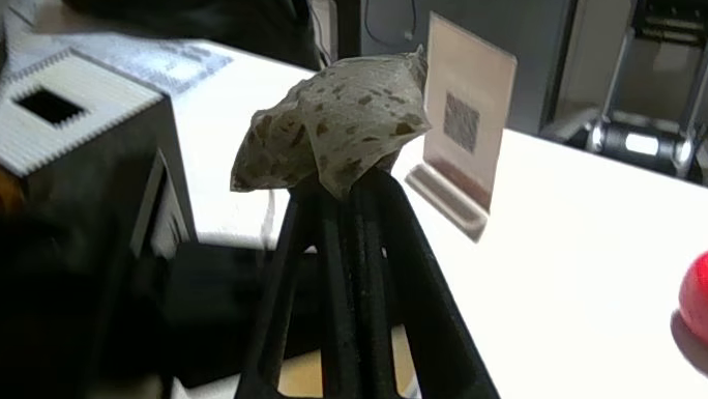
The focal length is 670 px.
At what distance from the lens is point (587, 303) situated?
52.7 centimetres

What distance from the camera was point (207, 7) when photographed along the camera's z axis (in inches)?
35.01

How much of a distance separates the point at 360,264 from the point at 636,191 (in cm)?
58.8

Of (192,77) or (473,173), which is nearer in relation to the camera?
(473,173)

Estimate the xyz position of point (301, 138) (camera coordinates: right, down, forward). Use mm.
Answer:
(-10, -10, 116)

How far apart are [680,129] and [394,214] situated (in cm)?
130.7

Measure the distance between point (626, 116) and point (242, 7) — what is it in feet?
3.078

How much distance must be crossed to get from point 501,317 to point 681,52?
3.640 feet

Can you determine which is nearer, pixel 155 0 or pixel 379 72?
pixel 379 72

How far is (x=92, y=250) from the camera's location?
6.62 inches

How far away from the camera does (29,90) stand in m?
0.513

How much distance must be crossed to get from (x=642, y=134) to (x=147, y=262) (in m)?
1.316

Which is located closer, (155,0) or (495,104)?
(495,104)

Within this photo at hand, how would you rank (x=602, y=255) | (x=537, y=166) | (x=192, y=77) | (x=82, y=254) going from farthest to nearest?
1. (x=192, y=77)
2. (x=537, y=166)
3. (x=602, y=255)
4. (x=82, y=254)

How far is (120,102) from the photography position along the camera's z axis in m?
0.489

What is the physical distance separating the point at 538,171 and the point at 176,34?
1.773 feet

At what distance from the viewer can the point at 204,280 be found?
0.598 feet

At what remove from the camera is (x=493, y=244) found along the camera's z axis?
1.915 feet

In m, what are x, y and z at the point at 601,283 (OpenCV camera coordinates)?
(0.194, 0.067, 0.542)

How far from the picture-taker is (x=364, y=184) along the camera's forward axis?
115 millimetres

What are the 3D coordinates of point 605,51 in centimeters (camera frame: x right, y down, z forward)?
(58.9, -34.9, 163.8)

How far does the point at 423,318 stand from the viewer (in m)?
0.096

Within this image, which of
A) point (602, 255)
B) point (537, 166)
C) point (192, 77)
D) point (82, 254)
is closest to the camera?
point (82, 254)
